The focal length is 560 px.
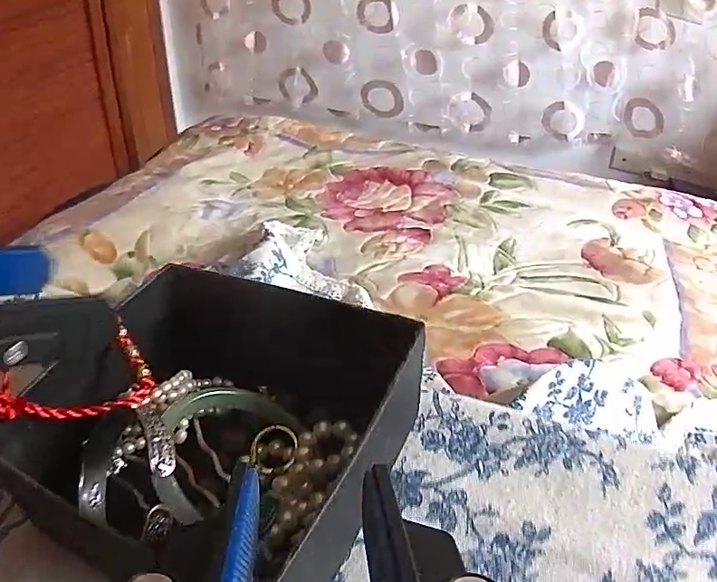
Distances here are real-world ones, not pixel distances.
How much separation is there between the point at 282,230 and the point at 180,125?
1606 millimetres

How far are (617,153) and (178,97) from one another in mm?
1761

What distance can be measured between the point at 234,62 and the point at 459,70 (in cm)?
87.4

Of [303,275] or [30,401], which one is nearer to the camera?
[30,401]

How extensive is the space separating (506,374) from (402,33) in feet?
5.040

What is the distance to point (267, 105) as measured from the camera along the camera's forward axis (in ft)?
6.959

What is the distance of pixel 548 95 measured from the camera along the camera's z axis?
1.778 m

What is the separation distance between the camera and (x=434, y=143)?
2008 mm

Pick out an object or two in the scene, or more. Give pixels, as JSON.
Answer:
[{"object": "pale green bangle", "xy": [215, 405]}]

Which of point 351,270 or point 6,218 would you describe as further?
point 6,218

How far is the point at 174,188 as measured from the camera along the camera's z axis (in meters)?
1.070

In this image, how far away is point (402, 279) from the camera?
845mm

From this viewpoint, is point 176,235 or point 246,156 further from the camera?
point 246,156

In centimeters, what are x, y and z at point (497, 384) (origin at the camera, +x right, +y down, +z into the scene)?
(16.5, 10.7, 63.7)

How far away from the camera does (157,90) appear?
82.27 inches

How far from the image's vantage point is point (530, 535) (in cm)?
19.4

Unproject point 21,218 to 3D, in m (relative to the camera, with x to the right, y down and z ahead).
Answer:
(-0.694, -0.167, 1.004)

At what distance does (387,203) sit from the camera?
1.080 metres
